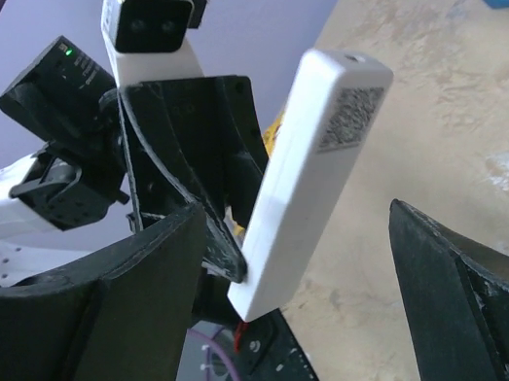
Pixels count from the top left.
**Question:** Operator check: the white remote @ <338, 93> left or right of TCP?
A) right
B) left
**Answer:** A

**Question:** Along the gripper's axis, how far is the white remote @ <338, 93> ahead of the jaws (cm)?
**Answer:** 2.4 centimetres

